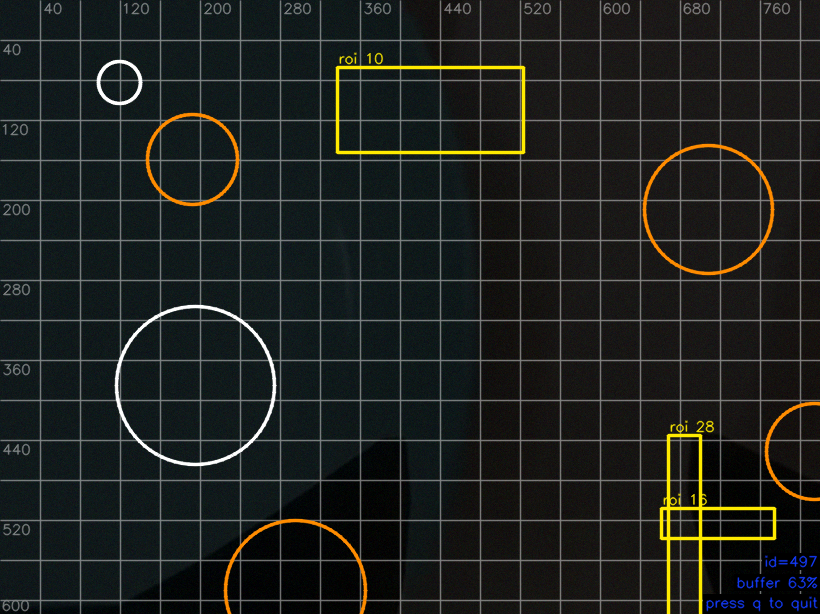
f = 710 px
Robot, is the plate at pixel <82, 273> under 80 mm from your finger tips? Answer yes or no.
No

